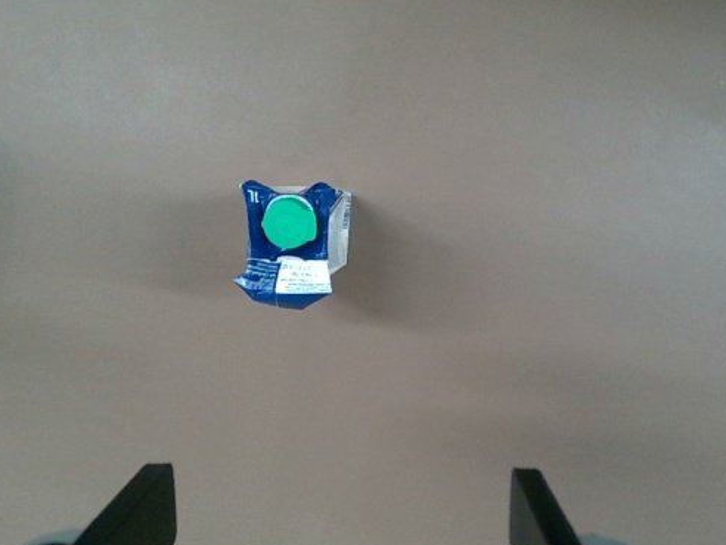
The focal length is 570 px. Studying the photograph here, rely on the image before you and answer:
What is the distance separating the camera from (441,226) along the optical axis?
0.555m

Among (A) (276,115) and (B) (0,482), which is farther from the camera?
(B) (0,482)

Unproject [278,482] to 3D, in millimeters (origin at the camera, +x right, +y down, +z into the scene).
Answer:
(-87, 216, 590)

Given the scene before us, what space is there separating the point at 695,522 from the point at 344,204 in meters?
0.501

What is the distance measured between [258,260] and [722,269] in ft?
1.528

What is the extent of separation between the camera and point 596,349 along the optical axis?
1.859ft

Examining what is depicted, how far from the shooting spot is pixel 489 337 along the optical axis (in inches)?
22.33

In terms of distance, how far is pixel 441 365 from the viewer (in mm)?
572

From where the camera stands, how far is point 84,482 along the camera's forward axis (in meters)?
0.594

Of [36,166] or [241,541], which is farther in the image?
[241,541]

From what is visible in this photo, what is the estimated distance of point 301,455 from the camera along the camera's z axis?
0.586m

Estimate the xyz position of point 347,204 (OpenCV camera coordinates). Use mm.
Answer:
(-14, -62, 524)

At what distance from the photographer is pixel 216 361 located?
0.575 meters

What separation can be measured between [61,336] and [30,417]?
9.2 cm

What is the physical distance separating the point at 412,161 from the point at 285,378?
249 millimetres

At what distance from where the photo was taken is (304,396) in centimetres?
57.8

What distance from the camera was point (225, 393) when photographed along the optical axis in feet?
1.901

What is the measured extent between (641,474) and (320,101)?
50.0 cm

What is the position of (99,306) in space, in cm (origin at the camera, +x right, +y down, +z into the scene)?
(-25.9, 3.4, 57.1)

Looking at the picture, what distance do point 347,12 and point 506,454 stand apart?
46.2 centimetres
